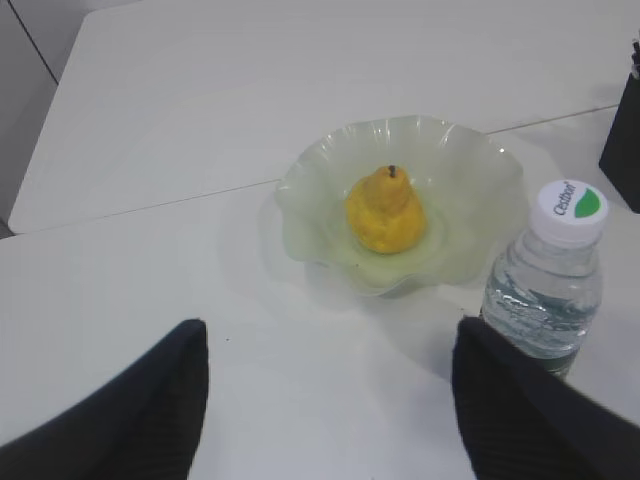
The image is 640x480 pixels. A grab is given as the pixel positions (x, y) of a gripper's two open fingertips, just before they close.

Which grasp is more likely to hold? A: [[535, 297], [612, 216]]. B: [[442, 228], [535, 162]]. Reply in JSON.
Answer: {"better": "A", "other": "misses"}

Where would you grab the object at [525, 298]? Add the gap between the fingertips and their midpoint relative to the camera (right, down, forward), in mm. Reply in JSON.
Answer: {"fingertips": [[502, 215], [621, 269]], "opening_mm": 61, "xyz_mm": [123, 8, 256]}

